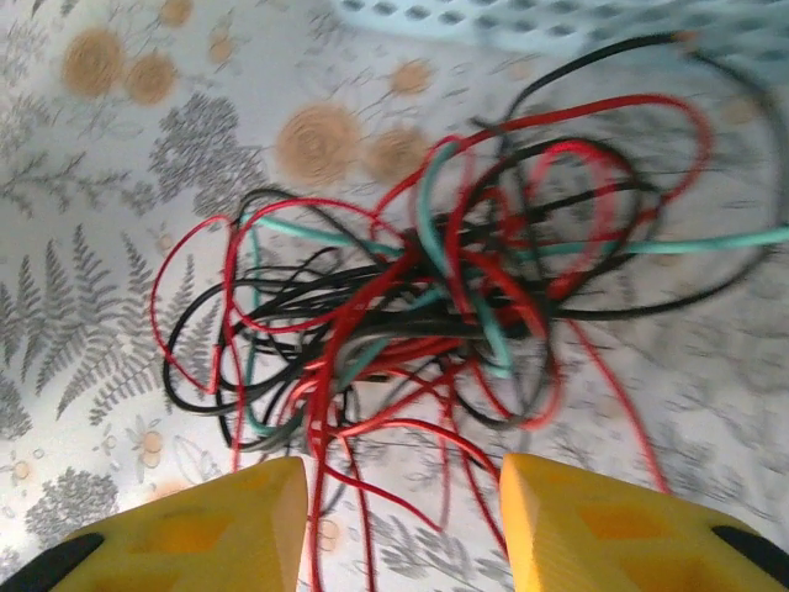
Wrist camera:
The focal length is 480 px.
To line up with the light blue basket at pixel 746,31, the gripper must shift right.
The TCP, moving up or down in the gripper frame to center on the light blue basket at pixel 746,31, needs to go 8.4 cm up.
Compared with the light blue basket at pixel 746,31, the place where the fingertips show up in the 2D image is lower.
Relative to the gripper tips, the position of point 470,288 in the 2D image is higher.
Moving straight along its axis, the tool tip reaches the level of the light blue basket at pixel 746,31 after 11.1 cm.
